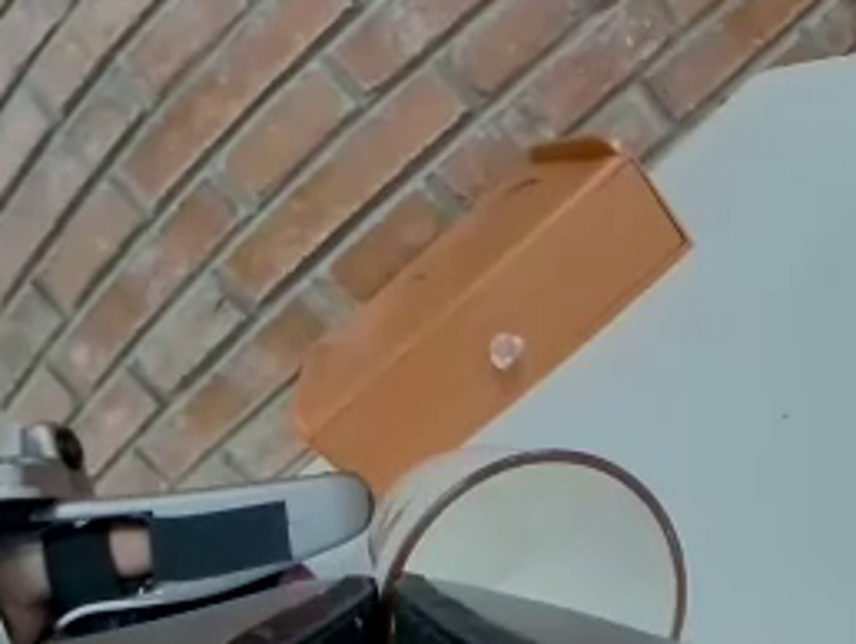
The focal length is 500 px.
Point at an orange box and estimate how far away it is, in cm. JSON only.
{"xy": [575, 237], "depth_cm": 25.2}
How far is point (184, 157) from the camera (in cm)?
37.1
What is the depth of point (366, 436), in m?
0.286
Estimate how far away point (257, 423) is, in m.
0.442
